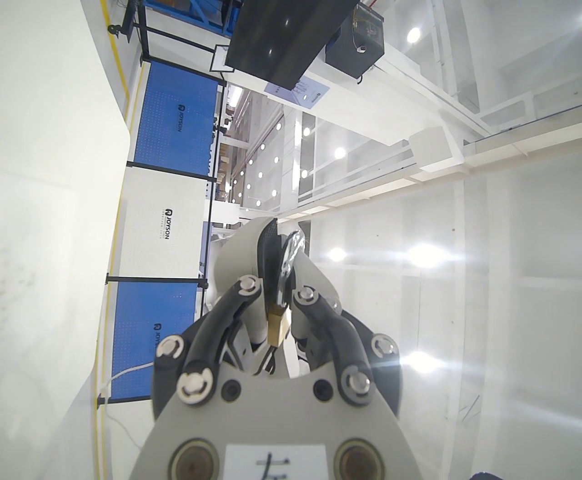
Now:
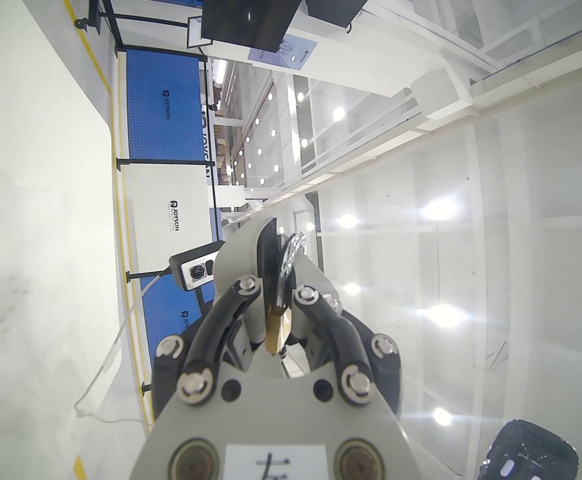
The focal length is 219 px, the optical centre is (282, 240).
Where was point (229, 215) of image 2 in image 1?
[221, 231]
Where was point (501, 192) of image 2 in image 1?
[483, 247]
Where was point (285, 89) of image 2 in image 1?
[293, 122]
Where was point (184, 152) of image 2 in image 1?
[188, 164]
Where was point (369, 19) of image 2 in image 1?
[379, 74]
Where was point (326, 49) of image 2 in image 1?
[336, 95]
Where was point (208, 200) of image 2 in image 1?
[203, 213]
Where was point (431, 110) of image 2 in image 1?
[425, 162]
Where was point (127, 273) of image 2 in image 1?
[107, 275]
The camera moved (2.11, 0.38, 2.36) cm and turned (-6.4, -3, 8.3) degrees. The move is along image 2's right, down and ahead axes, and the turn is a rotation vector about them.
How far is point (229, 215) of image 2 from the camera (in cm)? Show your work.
Match in image 1: (221, 231)
Lens distortion: small
Without the rotation = (221, 231) rotated by (6.4, 3, -8.3) degrees = (230, 215)
Parallax in x = 230 - 229 = 1 px, too small to triangulate
Depth ≈ 919.6 cm
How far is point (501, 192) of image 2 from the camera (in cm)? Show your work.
Match in image 1: (483, 247)
Lens distortion: too large to triangulate
Depth ≈ 345.2 cm
